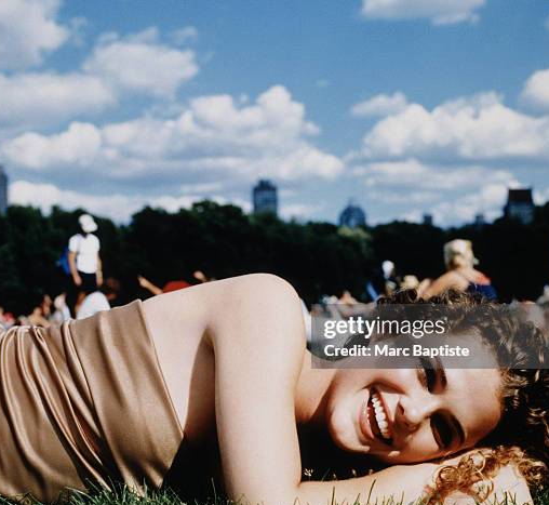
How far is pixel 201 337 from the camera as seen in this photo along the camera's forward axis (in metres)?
2.81

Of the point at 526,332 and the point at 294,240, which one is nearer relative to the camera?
the point at 526,332

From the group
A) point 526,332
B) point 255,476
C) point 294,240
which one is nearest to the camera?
point 255,476

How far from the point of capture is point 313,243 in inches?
2736

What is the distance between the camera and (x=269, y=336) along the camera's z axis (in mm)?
2666

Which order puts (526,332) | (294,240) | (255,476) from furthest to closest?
(294,240)
(526,332)
(255,476)

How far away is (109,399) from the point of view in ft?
9.02

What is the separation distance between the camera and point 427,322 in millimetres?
3086

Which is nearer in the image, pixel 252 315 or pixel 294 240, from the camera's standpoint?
pixel 252 315

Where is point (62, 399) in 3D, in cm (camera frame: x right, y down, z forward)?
(-76, 53, 280)

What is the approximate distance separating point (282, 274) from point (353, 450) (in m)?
62.9

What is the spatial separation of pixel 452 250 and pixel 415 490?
8949mm

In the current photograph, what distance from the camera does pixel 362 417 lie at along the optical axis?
9.09 ft

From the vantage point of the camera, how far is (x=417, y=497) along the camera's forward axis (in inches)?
110

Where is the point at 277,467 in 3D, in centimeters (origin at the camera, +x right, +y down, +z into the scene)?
(1, 69, 252)

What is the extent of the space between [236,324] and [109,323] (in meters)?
0.51

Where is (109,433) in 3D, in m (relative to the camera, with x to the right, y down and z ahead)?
(-0.58, 0.63, 2.74)

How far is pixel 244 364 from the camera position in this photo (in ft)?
8.62

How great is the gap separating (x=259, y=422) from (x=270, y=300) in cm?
43

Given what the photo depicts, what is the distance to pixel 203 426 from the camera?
2770 mm

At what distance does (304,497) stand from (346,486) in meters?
0.25

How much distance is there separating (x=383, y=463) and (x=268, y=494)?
620 mm

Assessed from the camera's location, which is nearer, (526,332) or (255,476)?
(255,476)
